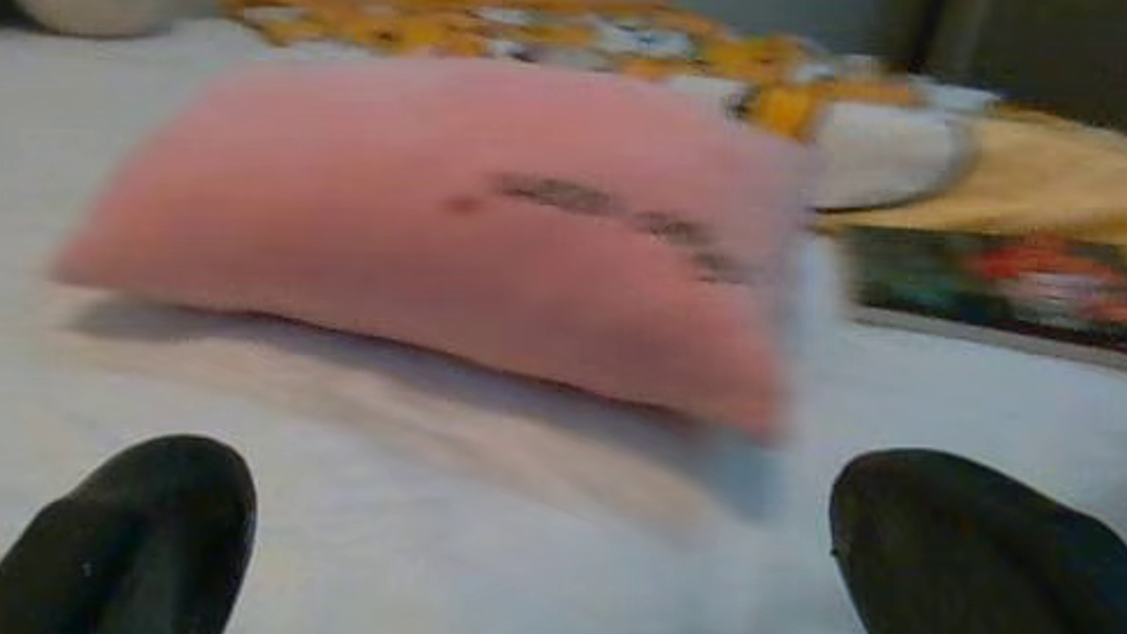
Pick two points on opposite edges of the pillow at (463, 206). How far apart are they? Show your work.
Actual size ≈ 33.9 cm
Endpoints: (153, 137), (787, 279)
Size in pixels = √((787 - 153)² + (279 - 137)²) = 650 px
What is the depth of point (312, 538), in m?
0.388
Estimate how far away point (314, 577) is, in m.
0.373
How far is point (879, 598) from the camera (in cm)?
9.5
